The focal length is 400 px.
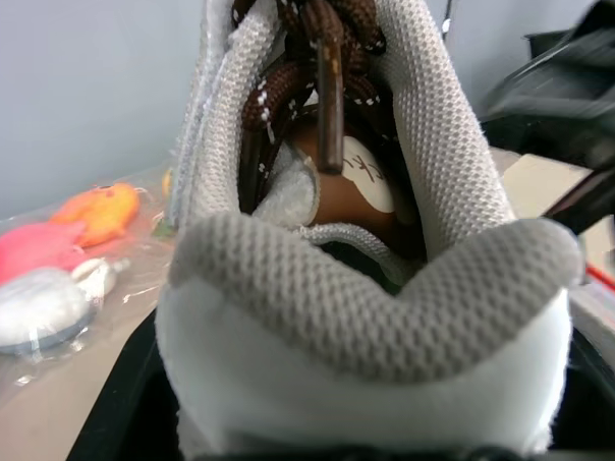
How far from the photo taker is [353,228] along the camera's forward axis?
7.8 cm

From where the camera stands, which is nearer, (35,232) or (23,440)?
(23,440)

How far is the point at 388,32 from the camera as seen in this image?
0.254ft

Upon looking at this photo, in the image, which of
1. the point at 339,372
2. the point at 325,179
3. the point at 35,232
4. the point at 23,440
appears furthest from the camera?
the point at 35,232

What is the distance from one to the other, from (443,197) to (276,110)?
0.033m

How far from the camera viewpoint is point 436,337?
4.9 centimetres

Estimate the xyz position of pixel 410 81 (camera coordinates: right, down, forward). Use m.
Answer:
(0.019, -0.028, 0.074)

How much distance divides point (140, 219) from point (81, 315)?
6.56 inches

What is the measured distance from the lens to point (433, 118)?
71mm

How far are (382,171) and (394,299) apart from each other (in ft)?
0.119

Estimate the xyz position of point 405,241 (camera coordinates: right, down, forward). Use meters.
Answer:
(0.020, 0.002, 0.081)

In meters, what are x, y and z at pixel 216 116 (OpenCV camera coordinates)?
(-0.016, -0.020, 0.069)

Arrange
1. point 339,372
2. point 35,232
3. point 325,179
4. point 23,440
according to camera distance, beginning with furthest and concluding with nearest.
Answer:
point 35,232 → point 23,440 → point 325,179 → point 339,372

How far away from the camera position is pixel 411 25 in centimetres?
7.6

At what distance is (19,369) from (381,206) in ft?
1.212

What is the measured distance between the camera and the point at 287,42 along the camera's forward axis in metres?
0.076

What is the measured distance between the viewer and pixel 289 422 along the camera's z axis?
0.174ft

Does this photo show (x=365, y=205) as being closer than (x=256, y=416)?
No

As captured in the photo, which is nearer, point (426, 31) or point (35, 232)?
point (426, 31)

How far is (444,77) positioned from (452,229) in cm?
2.9

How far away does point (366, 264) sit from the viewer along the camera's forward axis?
0.267 ft

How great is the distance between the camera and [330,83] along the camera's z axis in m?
0.068
